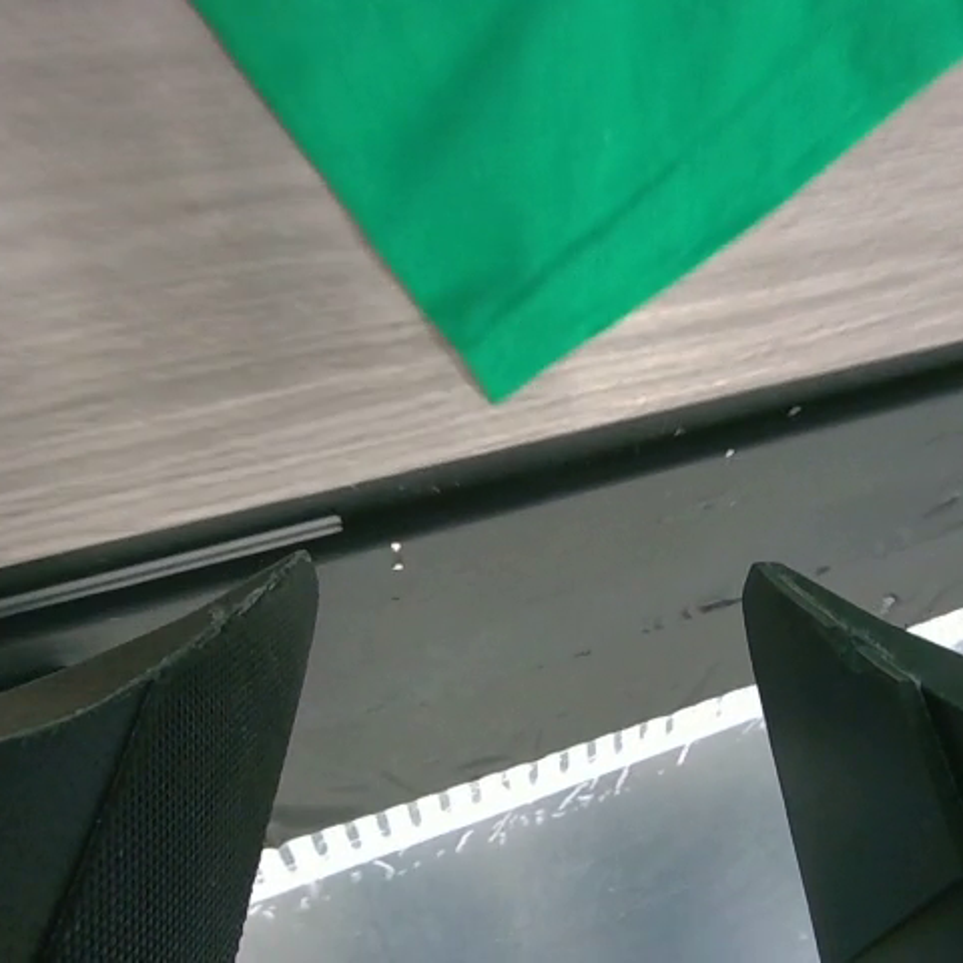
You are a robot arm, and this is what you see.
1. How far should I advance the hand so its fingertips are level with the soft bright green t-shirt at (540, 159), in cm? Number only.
9.5
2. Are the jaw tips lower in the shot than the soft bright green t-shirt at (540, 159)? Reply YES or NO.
YES
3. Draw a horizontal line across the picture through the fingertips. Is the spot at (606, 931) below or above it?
below
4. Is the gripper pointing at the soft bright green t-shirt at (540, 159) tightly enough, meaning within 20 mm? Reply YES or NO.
NO
